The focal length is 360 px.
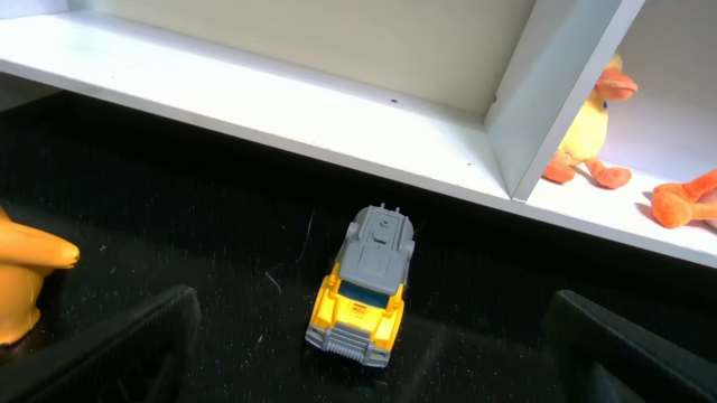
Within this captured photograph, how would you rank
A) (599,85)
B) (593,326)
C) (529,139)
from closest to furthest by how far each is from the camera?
(593,326) → (529,139) → (599,85)

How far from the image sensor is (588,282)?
389 millimetres

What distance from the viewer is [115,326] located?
7.1 centimetres

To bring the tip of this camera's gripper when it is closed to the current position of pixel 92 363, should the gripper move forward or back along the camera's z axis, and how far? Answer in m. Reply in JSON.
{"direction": "back", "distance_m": 0.033}

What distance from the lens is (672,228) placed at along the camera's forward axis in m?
0.304

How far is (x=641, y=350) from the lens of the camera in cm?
6.5

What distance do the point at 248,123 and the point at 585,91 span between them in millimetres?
254

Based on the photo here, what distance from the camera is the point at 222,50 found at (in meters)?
0.436

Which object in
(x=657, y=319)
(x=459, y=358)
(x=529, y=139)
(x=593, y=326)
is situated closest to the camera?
(x=593, y=326)

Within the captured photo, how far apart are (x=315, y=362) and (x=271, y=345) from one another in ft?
0.107

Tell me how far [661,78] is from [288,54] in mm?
404

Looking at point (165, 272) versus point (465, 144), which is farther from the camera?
point (465, 144)

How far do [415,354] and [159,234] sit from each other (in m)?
0.233

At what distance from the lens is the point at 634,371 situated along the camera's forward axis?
65 millimetres

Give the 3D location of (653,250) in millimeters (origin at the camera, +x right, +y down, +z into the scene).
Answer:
(245, 39, 291)

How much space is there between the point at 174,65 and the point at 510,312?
0.407 metres

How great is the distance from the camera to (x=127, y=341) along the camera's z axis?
0.240ft

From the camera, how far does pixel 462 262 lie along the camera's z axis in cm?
37.0

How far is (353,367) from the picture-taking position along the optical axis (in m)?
0.250

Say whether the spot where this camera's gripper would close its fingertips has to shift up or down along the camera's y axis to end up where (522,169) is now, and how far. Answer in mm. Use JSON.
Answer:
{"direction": "up", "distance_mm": 62}

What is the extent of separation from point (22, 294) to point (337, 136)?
237mm

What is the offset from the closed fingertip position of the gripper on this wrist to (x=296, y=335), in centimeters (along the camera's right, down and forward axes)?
(-3.9, 6.0, 16.5)

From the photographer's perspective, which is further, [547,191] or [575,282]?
[575,282]

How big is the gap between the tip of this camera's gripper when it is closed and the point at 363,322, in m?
0.130

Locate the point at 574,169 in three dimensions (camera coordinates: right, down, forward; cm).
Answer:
(22.0, -3.2, 35.4)

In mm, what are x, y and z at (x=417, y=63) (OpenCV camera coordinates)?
(79, -165, 428)

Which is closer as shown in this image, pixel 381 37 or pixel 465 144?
pixel 465 144
